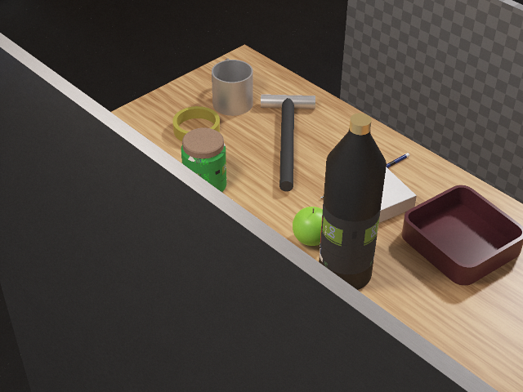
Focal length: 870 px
The actual distance between the surface at (313, 244) and the hammer near (287, 130) is close to 0.3 m.
Taking depth into account, the jar near (206, 156) and the bottle near (352, 204) are 0.3 m apart.
The z-distance from the camera to the bottle near (352, 204) is 1.3 m.
The range from the camera to the surface at (498, 187) is 2.1 m.
Depth-wise, of the surface at (299, 70) and the hammer near (287, 130), the nearer is the hammer near (287, 130).
From the lens, the jar near (206, 156) is about 1.5 m away.
